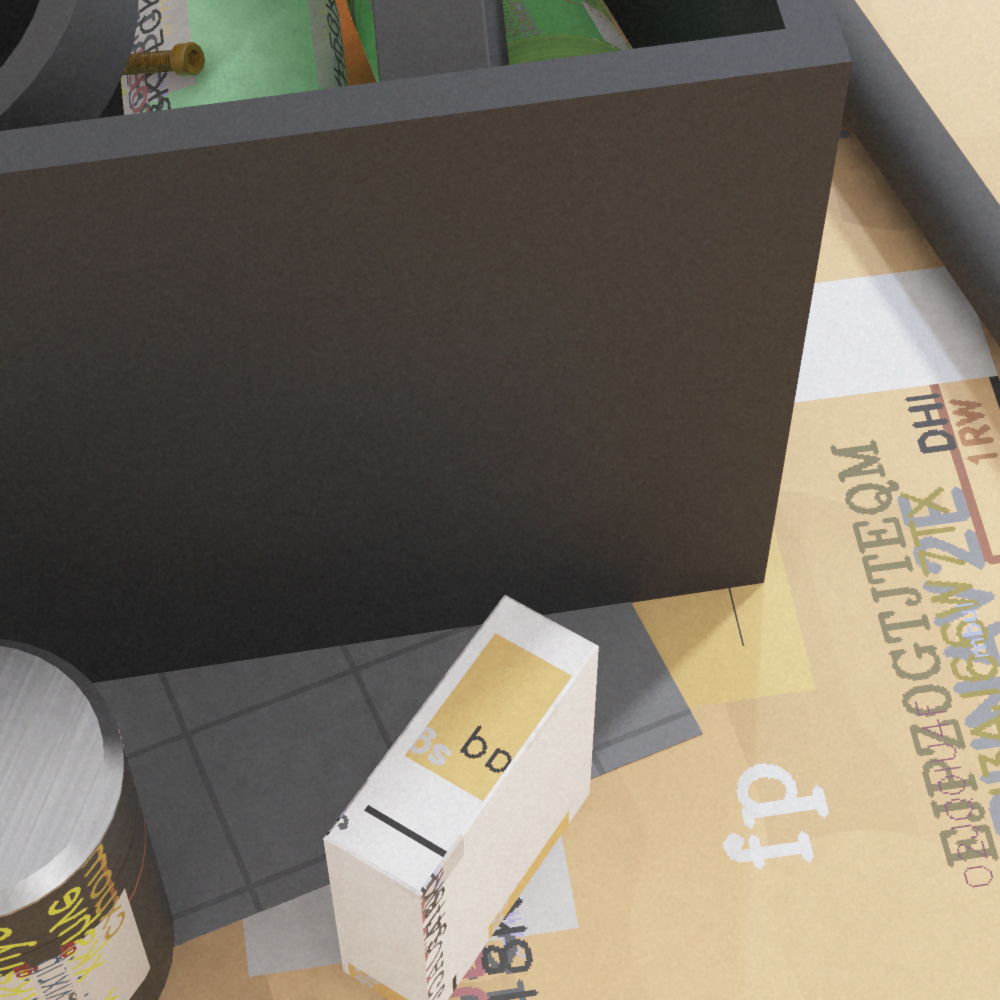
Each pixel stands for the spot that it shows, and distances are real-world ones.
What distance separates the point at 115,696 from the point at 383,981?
12.2 cm

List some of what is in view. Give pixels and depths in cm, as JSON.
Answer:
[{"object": "box", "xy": [464, 806], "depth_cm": 58.2}]

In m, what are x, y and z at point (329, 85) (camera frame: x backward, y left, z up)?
(-0.695, 0.049, 0.119)

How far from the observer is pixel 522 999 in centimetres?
64.5

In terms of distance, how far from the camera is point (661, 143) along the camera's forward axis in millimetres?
543

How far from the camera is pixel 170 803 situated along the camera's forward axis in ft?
2.22

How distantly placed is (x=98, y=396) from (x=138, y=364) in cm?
1.5

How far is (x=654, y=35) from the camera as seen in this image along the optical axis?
0.70m

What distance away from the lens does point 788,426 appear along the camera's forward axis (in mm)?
648

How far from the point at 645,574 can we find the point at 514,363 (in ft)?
0.39

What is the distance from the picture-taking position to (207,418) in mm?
600

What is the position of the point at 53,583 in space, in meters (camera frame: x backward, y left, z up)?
(-0.650, 0.120, -0.022)

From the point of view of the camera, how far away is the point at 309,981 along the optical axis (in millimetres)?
648

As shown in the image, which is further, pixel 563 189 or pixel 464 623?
pixel 464 623

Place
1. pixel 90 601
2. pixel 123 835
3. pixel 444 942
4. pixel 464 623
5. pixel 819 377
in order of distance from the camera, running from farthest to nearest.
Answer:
1. pixel 819 377
2. pixel 464 623
3. pixel 90 601
4. pixel 444 942
5. pixel 123 835

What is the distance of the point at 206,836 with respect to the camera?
670 millimetres

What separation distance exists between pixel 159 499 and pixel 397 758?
0.10m

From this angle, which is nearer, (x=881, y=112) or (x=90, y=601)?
(x=90, y=601)
